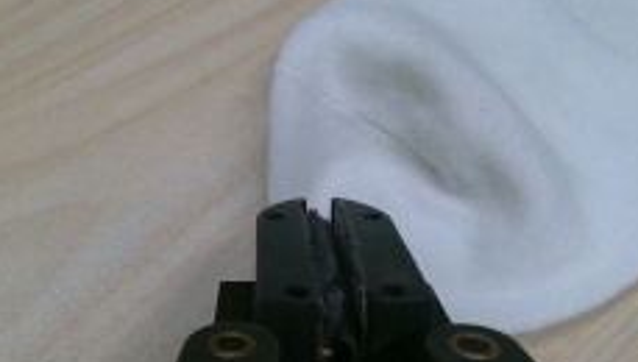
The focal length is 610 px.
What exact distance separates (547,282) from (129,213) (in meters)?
0.081

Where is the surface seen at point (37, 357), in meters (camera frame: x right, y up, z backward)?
(-0.051, -0.032, -0.103)

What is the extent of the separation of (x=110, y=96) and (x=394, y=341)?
87mm

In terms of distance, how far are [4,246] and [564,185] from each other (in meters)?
0.112

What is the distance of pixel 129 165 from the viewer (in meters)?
0.123

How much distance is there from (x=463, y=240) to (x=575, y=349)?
3.2cm

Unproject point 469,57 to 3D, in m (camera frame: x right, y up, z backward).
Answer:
(0.029, 0.024, -0.124)

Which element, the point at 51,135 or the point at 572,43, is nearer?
the point at 51,135

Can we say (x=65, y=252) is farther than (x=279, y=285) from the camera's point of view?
Yes

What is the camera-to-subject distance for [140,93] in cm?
13.2

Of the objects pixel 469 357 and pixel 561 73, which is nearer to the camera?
pixel 469 357

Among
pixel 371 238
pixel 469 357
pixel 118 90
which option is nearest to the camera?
pixel 469 357

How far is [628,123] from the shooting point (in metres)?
0.140

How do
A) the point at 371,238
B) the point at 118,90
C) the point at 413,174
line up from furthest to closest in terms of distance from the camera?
the point at 118,90 > the point at 413,174 > the point at 371,238

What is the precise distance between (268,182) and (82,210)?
0.127 feet

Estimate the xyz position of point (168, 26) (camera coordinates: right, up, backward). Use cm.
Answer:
(-3.6, 3.6, -14.2)

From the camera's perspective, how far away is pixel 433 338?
7.0 centimetres

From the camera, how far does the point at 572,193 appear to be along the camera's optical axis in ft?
0.420

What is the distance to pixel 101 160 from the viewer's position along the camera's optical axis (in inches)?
4.85

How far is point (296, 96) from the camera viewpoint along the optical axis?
113 mm

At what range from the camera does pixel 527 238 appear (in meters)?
0.108

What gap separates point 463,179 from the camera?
4.34 inches

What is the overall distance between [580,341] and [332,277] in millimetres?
55
